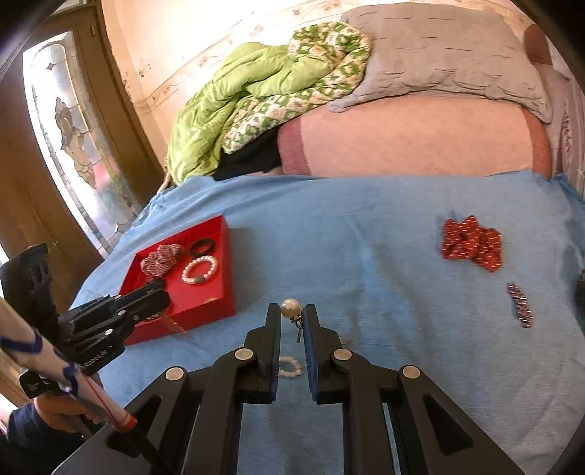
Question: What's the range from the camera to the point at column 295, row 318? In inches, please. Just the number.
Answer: 4.9

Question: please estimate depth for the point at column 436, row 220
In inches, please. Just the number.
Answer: 11.5

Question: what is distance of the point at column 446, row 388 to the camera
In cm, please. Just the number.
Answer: 13.1

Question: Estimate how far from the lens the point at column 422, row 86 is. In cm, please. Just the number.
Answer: 33.9

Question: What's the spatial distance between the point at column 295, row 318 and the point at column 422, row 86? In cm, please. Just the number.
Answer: 56.0

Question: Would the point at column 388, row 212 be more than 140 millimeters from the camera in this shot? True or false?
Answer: True

